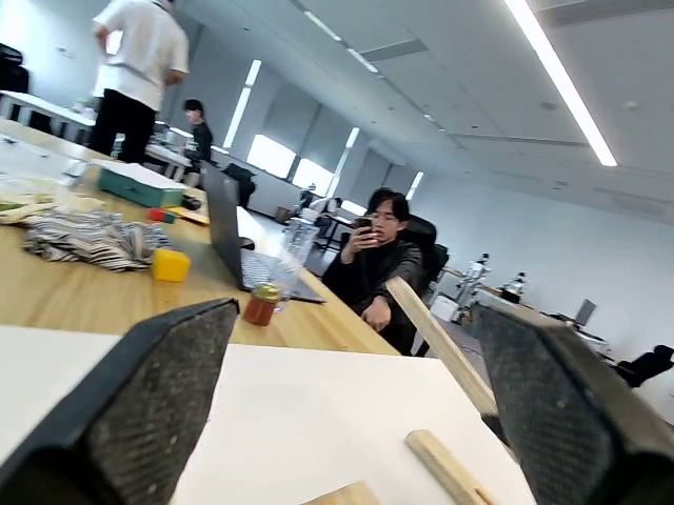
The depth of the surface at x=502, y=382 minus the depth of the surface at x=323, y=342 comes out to -19.3 inches.
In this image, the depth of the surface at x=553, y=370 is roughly 2.4 inches.
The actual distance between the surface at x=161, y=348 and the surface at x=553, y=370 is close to 2.9 inches.
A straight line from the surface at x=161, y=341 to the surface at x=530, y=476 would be 3.2 inches long.
